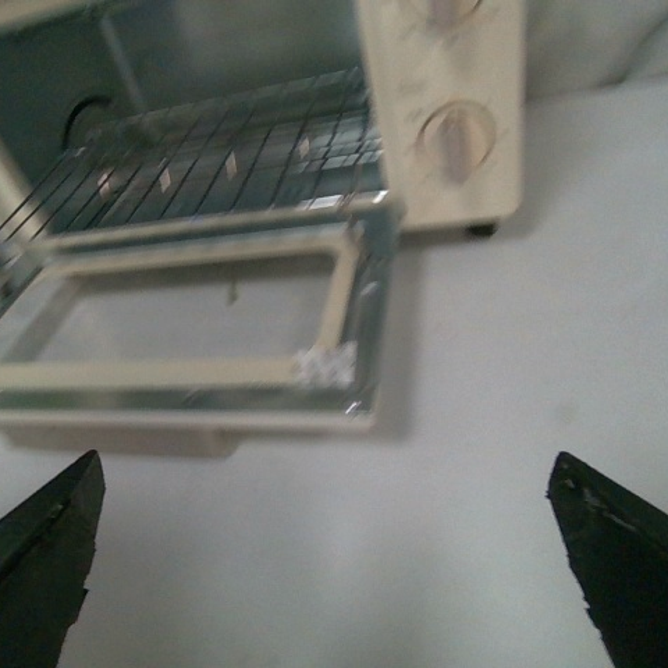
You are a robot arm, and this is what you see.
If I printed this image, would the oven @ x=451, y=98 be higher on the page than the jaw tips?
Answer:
yes
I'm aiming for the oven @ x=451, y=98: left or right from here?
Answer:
right
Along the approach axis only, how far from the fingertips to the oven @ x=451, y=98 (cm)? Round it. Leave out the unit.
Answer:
22
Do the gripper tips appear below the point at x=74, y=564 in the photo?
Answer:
no
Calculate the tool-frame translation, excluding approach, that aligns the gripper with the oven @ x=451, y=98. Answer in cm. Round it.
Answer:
right by 8, up by 4
